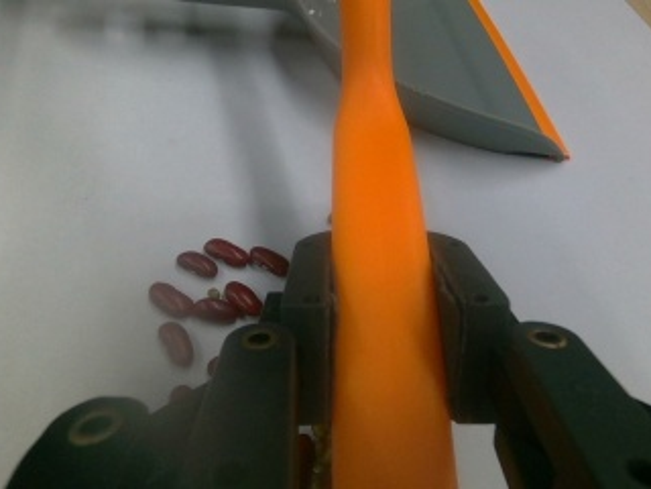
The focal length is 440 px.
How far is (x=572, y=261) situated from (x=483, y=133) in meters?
0.074

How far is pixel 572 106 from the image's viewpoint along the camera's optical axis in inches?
10.51

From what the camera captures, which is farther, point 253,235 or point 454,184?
point 454,184

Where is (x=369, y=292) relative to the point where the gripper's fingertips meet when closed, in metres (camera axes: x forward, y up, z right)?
(-0.027, -0.003, -0.004)

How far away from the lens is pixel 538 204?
0.213 meters

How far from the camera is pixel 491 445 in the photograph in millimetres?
138

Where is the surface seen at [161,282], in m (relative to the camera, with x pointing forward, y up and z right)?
(0.157, -0.013, -0.058)

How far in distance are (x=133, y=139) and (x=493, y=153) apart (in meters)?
0.175

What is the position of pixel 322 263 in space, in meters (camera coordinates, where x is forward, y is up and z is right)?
(0.091, -0.004, -0.001)

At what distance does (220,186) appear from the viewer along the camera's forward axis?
0.186m

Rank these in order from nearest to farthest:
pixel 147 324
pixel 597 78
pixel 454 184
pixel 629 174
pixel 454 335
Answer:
pixel 454 335 < pixel 147 324 < pixel 454 184 < pixel 629 174 < pixel 597 78

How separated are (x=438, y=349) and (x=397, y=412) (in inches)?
0.57

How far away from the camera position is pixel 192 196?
18.0 cm

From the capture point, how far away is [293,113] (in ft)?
0.719

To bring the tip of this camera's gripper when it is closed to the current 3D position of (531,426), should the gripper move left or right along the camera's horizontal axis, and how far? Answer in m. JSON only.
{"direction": "right", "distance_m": 0.018}

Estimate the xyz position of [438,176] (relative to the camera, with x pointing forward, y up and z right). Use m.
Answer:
(0.212, 0.033, 0.055)

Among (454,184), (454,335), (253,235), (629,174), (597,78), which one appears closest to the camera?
(454,335)

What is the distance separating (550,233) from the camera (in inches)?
8.00

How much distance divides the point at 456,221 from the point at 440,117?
2.13 inches

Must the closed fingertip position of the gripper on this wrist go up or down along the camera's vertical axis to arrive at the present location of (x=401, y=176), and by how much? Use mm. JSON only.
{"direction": "up", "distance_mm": 21}

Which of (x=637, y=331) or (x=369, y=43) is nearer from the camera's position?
(x=369, y=43)

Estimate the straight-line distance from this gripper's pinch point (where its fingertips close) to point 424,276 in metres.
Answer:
0.026

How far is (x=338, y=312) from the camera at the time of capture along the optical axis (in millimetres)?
86

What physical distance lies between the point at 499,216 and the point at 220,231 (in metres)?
0.126

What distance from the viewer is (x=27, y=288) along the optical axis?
0.487 ft

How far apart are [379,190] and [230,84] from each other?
0.523ft

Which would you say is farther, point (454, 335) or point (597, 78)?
point (597, 78)
